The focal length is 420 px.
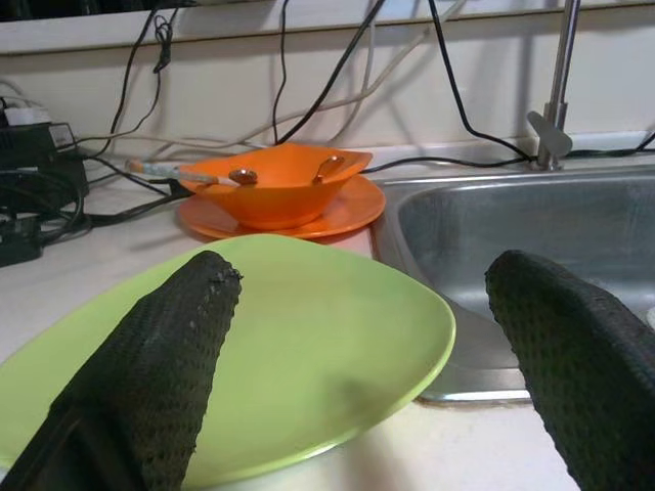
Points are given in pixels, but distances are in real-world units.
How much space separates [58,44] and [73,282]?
41.5 centimetres

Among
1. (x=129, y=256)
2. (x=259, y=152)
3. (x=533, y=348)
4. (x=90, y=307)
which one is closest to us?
(x=533, y=348)

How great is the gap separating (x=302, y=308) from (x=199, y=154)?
0.459 metres

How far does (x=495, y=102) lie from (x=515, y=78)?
0.041 metres

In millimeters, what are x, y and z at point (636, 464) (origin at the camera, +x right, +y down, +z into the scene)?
(43, 31, 58)

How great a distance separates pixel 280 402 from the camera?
7.82 inches

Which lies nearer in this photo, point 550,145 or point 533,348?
point 533,348

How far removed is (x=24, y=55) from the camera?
60.4 cm

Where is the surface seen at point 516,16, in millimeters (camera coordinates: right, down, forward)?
(259, -319, 563)

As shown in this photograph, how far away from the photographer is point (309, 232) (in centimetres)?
40.3

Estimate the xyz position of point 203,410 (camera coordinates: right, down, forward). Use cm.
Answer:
(-2.5, 3.2, 8.0)

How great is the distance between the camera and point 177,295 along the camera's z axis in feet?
0.253

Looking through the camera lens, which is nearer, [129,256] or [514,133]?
[129,256]

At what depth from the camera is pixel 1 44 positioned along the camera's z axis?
0.586m

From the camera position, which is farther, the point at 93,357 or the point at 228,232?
the point at 228,232

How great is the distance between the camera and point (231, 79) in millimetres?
606

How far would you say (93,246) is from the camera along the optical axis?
0.440 metres

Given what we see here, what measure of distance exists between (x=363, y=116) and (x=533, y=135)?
0.264 metres

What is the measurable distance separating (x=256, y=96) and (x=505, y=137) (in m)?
0.388

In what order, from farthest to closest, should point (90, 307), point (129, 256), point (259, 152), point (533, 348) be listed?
point (259, 152), point (129, 256), point (90, 307), point (533, 348)

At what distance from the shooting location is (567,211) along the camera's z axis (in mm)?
558

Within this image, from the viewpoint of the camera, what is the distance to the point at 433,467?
0.563ft

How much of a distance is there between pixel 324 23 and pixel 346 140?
0.169 m
